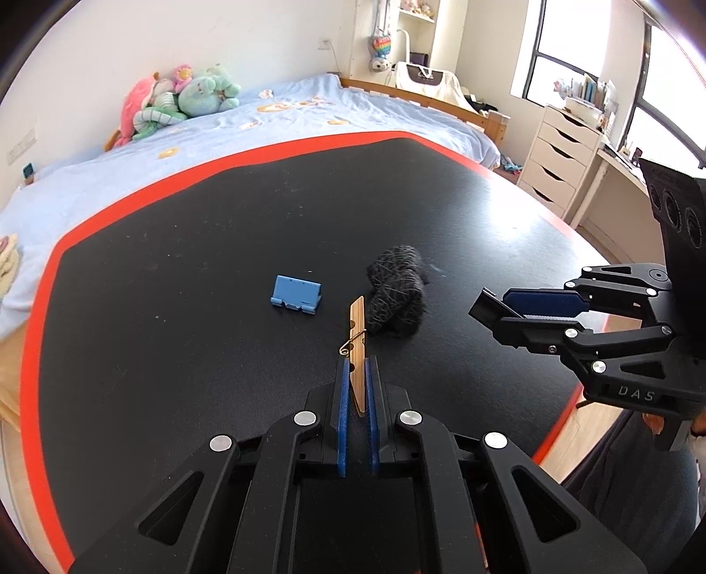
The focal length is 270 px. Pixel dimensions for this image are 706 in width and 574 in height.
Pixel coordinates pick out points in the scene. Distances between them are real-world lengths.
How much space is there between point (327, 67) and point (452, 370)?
1.746m

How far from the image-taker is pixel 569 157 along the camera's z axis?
0.927 metres

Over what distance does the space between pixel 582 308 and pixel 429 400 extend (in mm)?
114

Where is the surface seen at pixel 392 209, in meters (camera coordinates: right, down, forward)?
(0.039, -0.096, 0.280)

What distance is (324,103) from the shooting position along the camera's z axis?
0.954 metres

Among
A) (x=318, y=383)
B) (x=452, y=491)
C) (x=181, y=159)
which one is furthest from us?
(x=181, y=159)

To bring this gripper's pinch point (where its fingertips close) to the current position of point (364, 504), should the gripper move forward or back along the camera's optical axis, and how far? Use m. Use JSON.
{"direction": "back", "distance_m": 0.020}

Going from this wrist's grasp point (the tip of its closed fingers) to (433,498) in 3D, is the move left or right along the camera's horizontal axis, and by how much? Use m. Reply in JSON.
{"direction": "right", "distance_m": 0.018}

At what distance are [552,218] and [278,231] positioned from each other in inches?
15.58

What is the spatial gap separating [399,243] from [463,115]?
0.935 metres

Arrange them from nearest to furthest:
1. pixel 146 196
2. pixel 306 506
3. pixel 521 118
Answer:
pixel 306 506 < pixel 146 196 < pixel 521 118

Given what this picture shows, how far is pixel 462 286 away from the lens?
0.214m

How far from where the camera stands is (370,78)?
4.049 ft

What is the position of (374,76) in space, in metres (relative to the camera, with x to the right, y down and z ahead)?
(0.110, -1.341, 1.230)

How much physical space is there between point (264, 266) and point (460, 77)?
2.387 m

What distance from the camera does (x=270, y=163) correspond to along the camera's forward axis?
0.341 metres

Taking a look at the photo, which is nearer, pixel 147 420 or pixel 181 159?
pixel 147 420

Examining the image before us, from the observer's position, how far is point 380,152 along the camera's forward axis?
1.298ft

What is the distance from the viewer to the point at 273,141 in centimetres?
57.1

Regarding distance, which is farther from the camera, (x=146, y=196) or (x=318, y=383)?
(x=146, y=196)

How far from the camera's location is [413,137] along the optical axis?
487 mm

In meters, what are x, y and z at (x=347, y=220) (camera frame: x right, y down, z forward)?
(-0.008, -0.076, 0.258)

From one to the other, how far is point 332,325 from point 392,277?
0.166 ft

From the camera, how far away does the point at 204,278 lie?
196mm

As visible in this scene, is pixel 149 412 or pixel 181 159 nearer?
pixel 149 412

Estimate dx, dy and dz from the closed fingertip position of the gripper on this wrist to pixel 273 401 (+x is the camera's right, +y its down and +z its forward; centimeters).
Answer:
(-4.7, 2.3, 1.3)

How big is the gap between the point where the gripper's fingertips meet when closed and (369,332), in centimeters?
5.1
